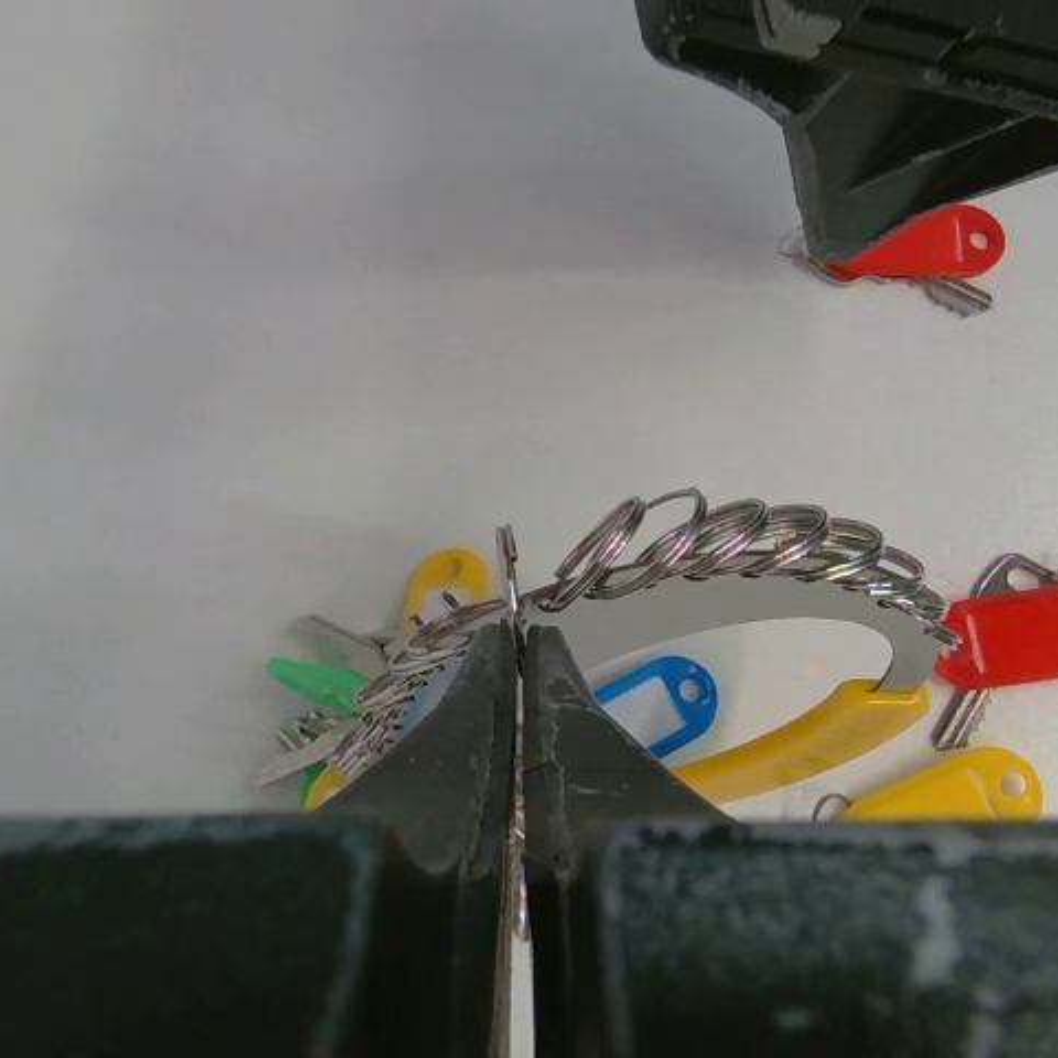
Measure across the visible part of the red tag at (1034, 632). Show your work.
Actual size ~ 2.1 cm
Opposite edges: (1028, 592), (1041, 679)
Size in pixels = sqrt((1041 - 1028)**2 + (679 - 592)**2) = 88 px
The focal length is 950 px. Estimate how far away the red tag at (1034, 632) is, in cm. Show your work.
Distance from the camera = focal length * actual size / size in pixels = 950 * 2.1 / 88 = 22.7 cm
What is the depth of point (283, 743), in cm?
25.6
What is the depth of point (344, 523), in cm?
26.9
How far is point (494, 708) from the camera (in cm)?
10.7
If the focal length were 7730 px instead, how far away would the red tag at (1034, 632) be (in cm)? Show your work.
Distance from the camera = focal length * actual size / size in pixels = 7730 * 2.1 / 88 = 184.5 cm
